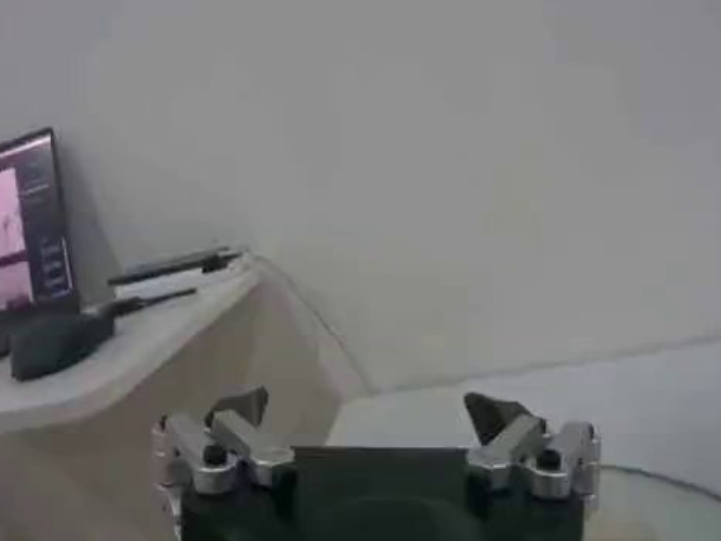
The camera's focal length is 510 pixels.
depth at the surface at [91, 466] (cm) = 83.5
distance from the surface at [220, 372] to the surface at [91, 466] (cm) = 32.6
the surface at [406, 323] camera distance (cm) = 65.7
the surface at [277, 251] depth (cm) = 67.2
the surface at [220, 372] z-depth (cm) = 73.4
